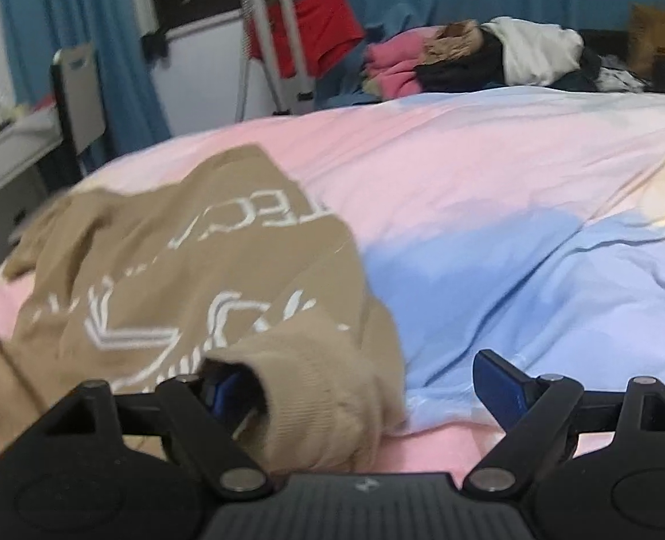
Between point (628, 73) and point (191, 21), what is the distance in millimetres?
1735

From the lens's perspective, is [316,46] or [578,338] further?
[316,46]

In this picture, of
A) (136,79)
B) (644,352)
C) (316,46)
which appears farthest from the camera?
(136,79)

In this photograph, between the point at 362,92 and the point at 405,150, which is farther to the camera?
the point at 362,92

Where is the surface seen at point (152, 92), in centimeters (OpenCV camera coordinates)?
(-77.6, -73.8, 157.3)

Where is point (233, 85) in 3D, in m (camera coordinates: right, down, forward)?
(-0.421, -0.755, 1.615)

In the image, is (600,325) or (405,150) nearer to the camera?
(600,325)

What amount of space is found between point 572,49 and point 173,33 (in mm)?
1489

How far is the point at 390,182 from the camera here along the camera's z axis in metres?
0.387

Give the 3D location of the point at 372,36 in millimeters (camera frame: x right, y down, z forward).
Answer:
(128, -818, 1333)

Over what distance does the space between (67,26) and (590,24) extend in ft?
7.268

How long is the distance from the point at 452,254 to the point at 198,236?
0.189 metres

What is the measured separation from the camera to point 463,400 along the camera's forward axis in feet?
0.685

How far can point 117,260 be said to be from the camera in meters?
0.313

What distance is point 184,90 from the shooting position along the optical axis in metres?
1.625

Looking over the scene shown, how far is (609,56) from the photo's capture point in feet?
4.188

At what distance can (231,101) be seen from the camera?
1651mm

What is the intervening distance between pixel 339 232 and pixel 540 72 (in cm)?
99.2

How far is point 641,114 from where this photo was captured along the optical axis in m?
0.448

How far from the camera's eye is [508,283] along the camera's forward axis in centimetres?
27.6

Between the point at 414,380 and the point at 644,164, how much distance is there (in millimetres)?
367

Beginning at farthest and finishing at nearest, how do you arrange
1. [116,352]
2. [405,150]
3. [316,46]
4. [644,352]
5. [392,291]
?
[316,46]
[405,150]
[392,291]
[116,352]
[644,352]

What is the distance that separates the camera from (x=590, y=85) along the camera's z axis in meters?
0.972
